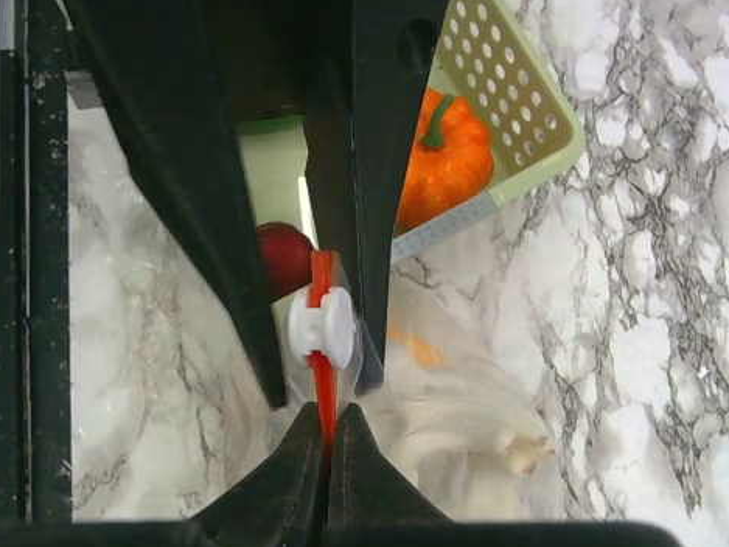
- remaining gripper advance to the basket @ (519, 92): 9.5 inches.
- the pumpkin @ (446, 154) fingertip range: 9.2 inches.
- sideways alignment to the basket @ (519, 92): Right by 3.8 inches.
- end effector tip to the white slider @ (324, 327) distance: 1.4 inches.
